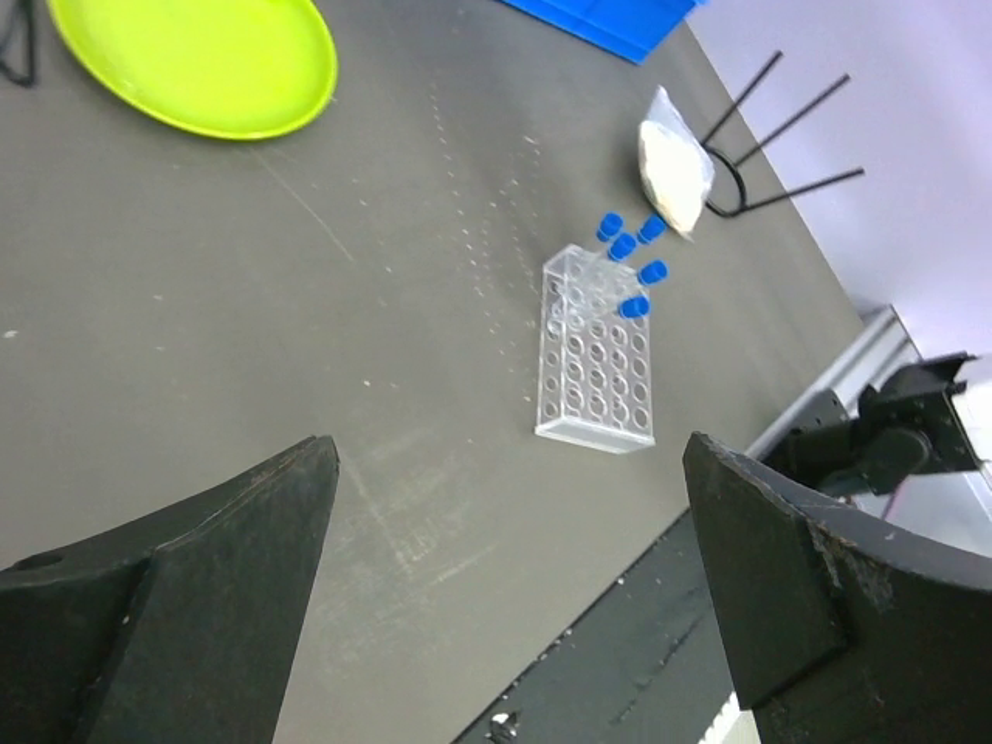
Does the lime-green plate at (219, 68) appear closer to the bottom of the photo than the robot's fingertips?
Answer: no
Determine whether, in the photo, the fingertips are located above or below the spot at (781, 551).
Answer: above
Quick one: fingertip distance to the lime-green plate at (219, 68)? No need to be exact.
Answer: 34 centimetres
